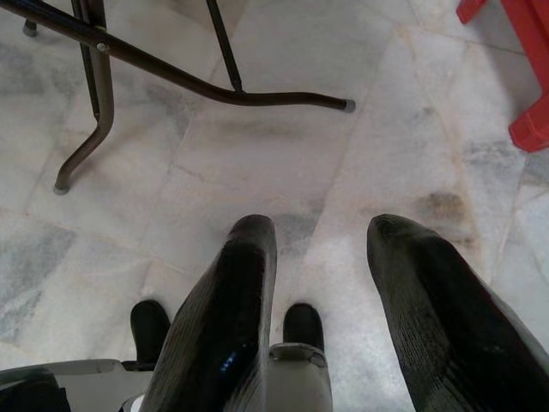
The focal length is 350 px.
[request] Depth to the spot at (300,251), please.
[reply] 26.0 inches
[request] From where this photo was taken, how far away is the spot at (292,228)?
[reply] 26.4 inches
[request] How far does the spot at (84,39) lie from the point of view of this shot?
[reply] 15.2 inches
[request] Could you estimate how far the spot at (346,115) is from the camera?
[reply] 27.7 inches
